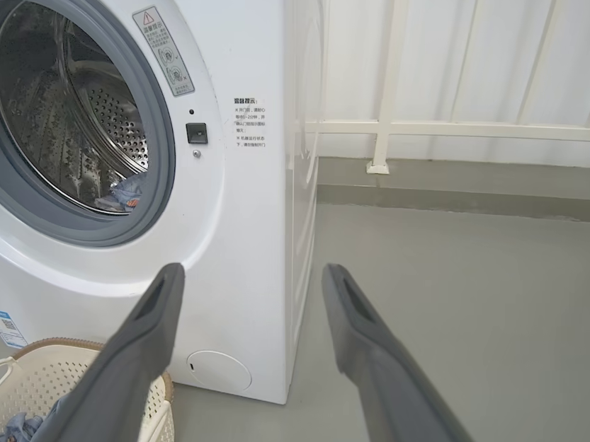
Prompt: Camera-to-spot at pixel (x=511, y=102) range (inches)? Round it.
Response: 44

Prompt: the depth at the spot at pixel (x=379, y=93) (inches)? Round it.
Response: 44

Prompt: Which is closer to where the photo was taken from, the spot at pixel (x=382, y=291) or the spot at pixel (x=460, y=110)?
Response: spot at pixel (x=382, y=291)

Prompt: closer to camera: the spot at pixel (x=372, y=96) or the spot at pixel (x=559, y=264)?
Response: spot at pixel (x=559, y=264)

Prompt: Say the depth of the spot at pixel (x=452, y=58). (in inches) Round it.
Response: 42

